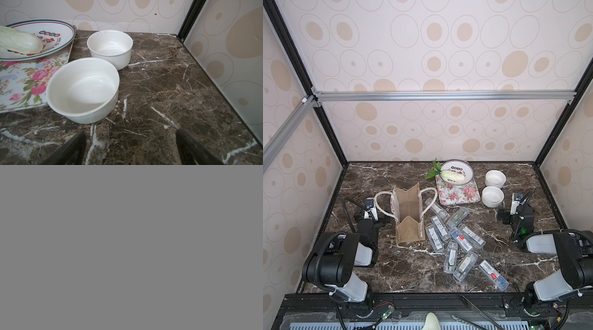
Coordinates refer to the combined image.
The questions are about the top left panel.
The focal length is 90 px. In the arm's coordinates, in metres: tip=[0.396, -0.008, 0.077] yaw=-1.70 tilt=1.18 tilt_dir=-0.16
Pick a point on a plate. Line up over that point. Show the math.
Plate: pixel (64, 29)
Where the gripper would land: (128, 146)
Error right in the image ≈ -0.218 m
Error up in the image ≈ 0.284 m
Image right, in the arm's axes = (cos(yaw), sin(yaw)) = (cos(-1.70), sin(-1.70)) = (-0.129, -0.992)
Image up, in the arm's axes = (-sin(yaw), cos(yaw)) = (0.992, -0.129)
Move = error right × image right + error up × image up = -0.218 × (-0.129, -0.992) + 0.284 × (0.992, -0.129) = (0.310, 0.180) m
New position = tip + move = (0.396, -0.008) + (0.310, 0.180) = (0.706, 0.172) m
Distance to move = √(0.310² + 0.180²) = 0.358 m
Lined up to begin with (within 0.02 m)? 0.358 ≥ 0.02, so no
